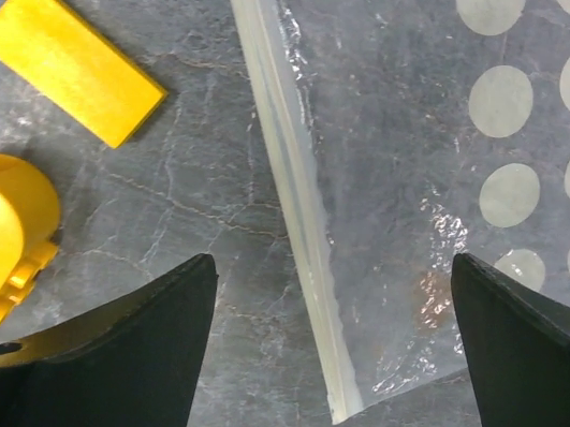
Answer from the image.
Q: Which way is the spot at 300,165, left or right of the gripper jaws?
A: In the photo, the spot at 300,165 is found to the left of the gripper.
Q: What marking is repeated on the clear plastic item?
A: Pale round dots
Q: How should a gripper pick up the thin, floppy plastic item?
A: Pinch it gently by its stiffer edge strip
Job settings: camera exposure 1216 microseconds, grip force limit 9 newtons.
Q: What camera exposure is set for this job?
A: 1216 microseconds
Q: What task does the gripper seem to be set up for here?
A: It seems to be reaching for the clear plastic bag on the dark surface.
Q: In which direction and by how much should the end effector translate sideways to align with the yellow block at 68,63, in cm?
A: Taken left-right from the claw, the yellow block at 68,63 is located 8cm left.
